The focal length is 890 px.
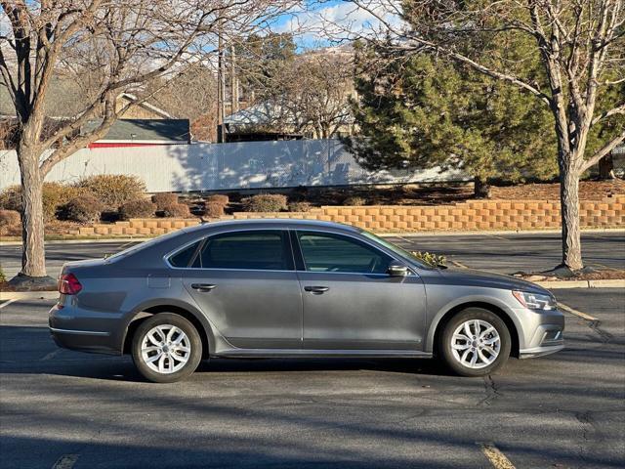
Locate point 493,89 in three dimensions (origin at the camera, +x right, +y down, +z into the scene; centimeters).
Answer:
(641, -513, 3161)

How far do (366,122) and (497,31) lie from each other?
55.5 ft

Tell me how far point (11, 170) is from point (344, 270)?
103 ft

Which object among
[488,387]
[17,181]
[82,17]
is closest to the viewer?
[488,387]

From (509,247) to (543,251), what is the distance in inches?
55.7

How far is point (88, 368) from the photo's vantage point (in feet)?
31.1

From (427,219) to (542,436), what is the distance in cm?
2273

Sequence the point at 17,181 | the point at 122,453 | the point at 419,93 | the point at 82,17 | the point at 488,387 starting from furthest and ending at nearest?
the point at 17,181
the point at 419,93
the point at 82,17
the point at 488,387
the point at 122,453

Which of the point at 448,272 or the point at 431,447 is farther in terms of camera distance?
the point at 448,272

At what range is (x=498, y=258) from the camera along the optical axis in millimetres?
20703

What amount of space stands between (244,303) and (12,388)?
2396 mm

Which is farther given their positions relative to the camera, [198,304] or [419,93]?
[419,93]

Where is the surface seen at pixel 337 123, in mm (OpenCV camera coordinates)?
(1212, -5396, 43469)

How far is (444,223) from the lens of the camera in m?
29.3

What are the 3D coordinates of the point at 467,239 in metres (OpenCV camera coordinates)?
(4.57, 0.16, 26.39)

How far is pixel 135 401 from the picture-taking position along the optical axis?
26.4ft

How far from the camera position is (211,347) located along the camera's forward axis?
28.1 ft

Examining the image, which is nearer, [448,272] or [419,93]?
[448,272]

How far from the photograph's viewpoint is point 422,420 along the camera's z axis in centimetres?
725

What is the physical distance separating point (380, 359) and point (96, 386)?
287 centimetres

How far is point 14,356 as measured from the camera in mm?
10203

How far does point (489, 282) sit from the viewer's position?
8750 mm

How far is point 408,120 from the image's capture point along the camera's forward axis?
30750 millimetres
